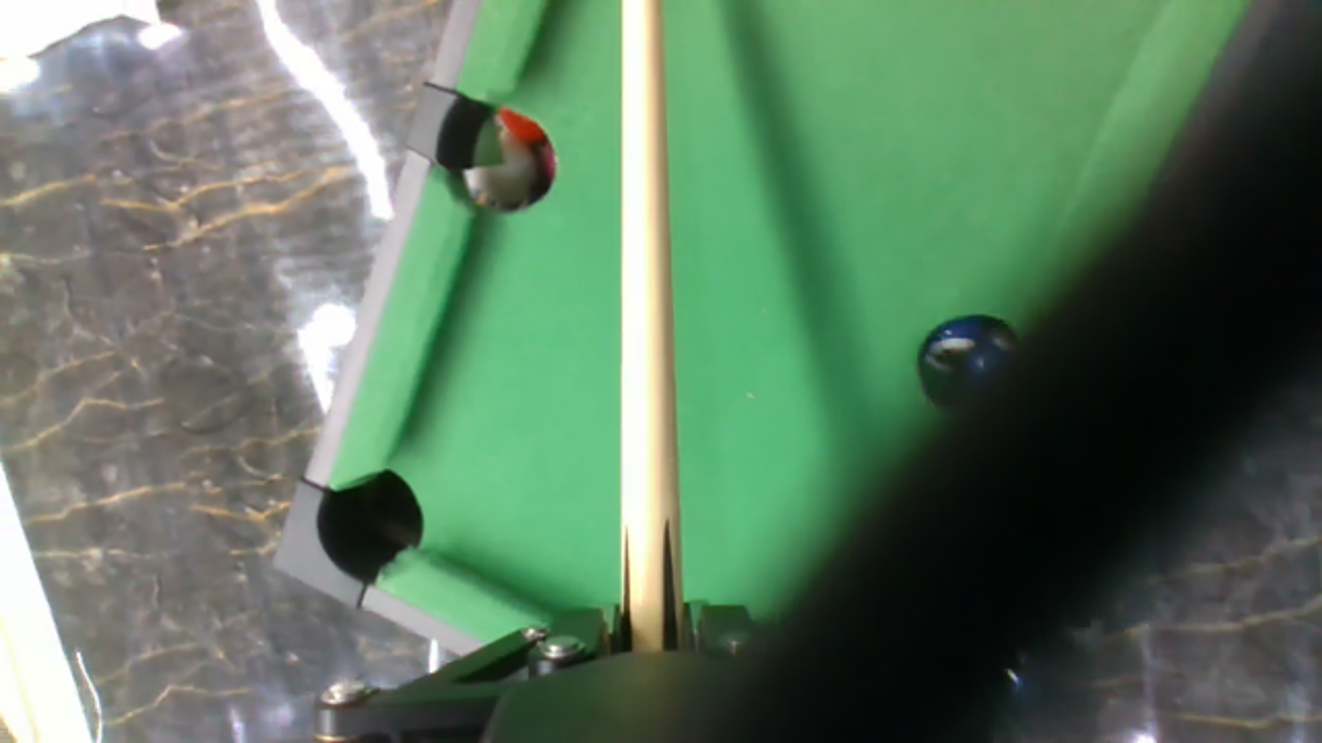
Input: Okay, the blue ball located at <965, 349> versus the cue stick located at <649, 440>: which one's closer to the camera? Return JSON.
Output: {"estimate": "cue stick"}
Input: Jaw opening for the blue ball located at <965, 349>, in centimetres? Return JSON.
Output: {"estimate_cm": 3}
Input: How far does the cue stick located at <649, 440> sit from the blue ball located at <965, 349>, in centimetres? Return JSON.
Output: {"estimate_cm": 17}
